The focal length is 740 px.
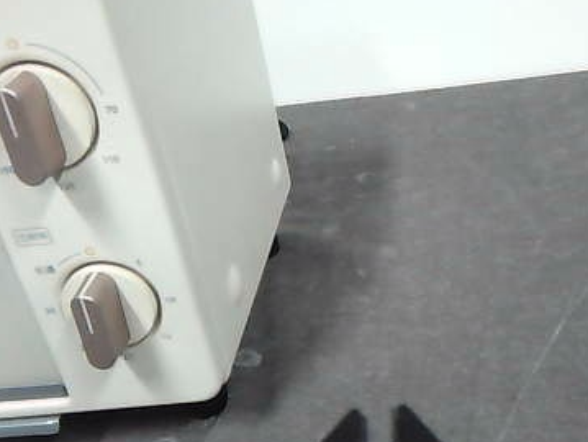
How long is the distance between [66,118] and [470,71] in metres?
0.527

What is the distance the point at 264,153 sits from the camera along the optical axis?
1.359 ft

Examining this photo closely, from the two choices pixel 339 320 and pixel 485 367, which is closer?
pixel 485 367

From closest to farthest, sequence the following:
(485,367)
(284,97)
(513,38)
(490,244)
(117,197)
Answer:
(117,197), (485,367), (490,244), (513,38), (284,97)

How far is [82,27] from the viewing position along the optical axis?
0.240 m

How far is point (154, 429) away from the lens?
0.339 m

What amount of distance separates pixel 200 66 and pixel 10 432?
176mm

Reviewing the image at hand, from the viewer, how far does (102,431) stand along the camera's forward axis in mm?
345

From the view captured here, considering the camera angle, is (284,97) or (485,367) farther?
(284,97)

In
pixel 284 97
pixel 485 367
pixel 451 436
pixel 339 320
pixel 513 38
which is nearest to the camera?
pixel 451 436

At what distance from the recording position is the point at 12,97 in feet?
0.776

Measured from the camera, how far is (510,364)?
13.11 inches

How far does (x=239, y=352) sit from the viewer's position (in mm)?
380

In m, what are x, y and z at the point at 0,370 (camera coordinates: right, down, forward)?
(-0.120, 0.062, 0.319)

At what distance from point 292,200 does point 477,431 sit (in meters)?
0.272

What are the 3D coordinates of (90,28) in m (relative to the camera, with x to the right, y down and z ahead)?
(-0.062, -0.059, 0.240)

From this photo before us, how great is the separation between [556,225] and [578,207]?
0.029 m

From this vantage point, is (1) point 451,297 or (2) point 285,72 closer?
(1) point 451,297

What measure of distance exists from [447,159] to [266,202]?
21.0cm

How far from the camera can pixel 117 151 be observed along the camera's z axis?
25.8 centimetres

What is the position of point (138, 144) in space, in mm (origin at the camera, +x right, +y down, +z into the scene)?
(-52, -25, 257)

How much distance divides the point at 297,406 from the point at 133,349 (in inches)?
3.21

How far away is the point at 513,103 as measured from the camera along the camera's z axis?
0.647m
